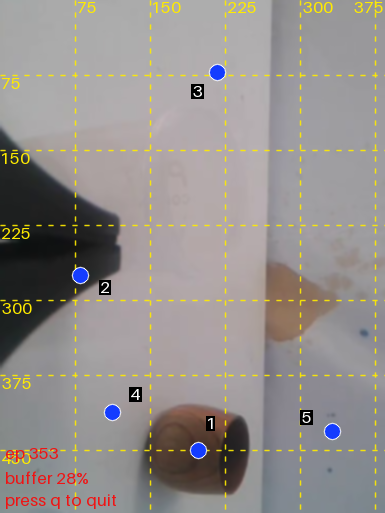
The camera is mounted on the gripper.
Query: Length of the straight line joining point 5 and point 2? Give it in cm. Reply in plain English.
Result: The distance from point 5 to point 2 is 72.3 cm.
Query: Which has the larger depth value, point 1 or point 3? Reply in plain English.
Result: For point 1 versus point 3, the deeper object is point 3.
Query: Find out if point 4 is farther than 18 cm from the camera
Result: yep
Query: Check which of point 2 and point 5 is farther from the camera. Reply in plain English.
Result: Between point 5 and point 2, the one that lies farther from the camera is point 5.
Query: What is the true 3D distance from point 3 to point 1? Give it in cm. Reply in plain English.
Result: Measured point to point, point 3 and point 1 are 42.0 cm apart.
